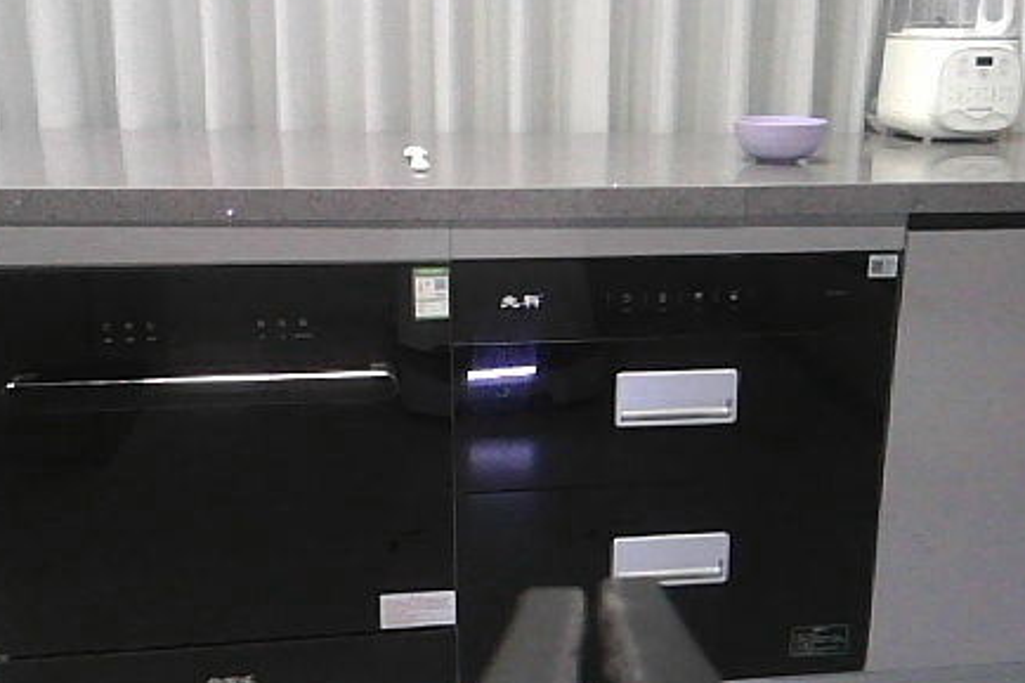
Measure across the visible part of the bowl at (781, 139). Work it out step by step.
Real size ≈ 11.5 cm
Opposite edges: (738, 139), (823, 139)
Apparent size = 823 - 738 = 85 px
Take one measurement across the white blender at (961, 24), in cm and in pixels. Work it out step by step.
Real size ≈ 21.8 cm
Opposite edges: (888, 15), (1019, 32)
Apparent size = √((1019 - 888)² + (32 - 15)²) = 132 px
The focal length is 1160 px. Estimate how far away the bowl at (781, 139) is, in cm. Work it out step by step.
Depth = focal length × real size / apparent size = 1160 × 11.5 / 85 = 156.9 cm
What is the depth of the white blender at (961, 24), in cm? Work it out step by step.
Depth = focal length × real size / apparent size = 1160 × 21.8 / 132 = 191.6 cm
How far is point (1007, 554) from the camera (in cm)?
167.0
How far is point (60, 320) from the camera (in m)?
1.353
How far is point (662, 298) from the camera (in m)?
1.468
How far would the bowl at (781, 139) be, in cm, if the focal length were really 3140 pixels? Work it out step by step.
Depth = focal length × real size / apparent size = 3140 × 11.5 / 85 = 424.8 cm
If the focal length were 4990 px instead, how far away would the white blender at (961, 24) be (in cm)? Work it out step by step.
Depth = focal length × real size / apparent size = 4990 × 21.8 / 132 = 824.1 cm
